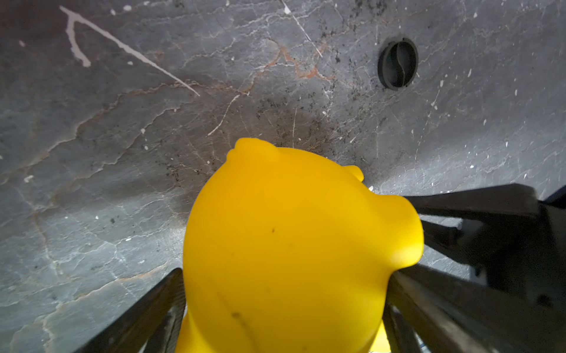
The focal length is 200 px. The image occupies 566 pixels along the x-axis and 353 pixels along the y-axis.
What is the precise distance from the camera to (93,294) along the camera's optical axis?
0.136m

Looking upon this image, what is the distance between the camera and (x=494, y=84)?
0.676 feet

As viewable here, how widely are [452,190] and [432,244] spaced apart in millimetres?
138

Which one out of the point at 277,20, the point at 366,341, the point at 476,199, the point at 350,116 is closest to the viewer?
the point at 366,341

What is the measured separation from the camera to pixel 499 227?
101 mm

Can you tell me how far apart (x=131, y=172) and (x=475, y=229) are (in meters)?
0.207

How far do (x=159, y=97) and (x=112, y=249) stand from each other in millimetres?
100

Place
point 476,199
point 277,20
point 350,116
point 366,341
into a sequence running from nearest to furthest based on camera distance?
point 366,341 → point 476,199 → point 277,20 → point 350,116

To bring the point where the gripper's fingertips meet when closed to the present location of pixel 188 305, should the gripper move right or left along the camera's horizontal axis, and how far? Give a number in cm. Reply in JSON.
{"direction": "left", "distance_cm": 3.5}

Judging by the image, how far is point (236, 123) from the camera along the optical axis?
136 millimetres

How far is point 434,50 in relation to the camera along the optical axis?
172 millimetres

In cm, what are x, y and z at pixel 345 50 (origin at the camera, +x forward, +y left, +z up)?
(14.7, -4.7, 8.2)

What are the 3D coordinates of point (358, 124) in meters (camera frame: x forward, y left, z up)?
(0.167, -0.064, 0.035)

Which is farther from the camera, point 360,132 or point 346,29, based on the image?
point 360,132

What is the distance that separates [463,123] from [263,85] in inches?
8.47

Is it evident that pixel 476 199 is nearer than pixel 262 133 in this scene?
Yes

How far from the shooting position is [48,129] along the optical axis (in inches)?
4.18

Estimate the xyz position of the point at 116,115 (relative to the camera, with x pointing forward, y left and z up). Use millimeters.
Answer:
(114, 95, 29)

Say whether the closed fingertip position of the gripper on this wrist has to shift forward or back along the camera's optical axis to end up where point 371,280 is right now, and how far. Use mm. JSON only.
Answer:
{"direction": "back", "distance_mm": 23}

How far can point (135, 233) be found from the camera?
0.134m

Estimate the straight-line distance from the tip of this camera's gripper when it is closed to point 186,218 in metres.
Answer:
0.085

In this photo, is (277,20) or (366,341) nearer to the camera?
(366,341)

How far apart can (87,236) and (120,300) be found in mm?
52

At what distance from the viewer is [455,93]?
193 millimetres

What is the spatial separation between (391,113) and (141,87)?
0.614ft

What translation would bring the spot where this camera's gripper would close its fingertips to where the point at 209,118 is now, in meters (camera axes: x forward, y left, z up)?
(0.035, 0.048, 0.081)

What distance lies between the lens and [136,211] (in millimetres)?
131
